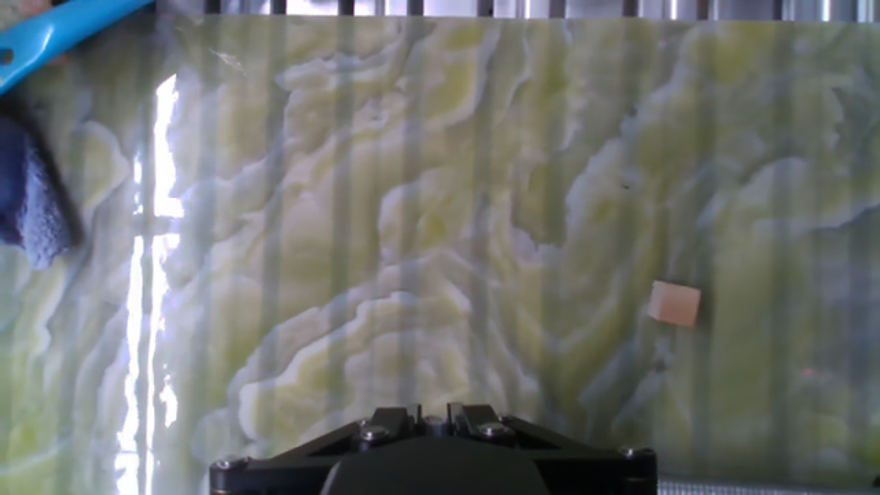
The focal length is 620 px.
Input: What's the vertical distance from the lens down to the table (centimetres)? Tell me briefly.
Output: The lens's height over the table is 33.0 centimetres.
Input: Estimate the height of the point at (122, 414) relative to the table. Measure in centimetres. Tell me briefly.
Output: Relative to the table, the height of the point at (122, 414) is 0.0 centimetres.
